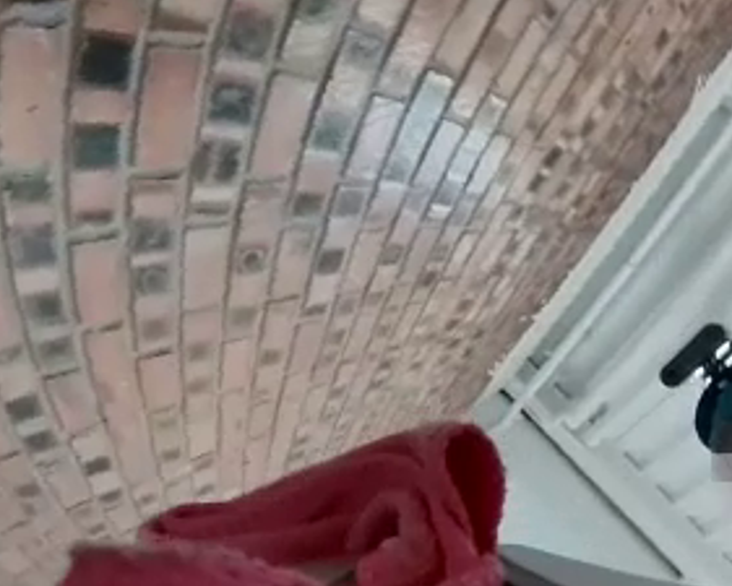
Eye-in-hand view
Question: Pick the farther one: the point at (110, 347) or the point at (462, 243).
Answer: The point at (462, 243)

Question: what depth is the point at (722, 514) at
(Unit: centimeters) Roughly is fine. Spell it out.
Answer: One hundred eighteen centimetres

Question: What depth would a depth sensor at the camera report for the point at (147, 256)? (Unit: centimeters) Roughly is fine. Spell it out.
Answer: Forty-five centimetres

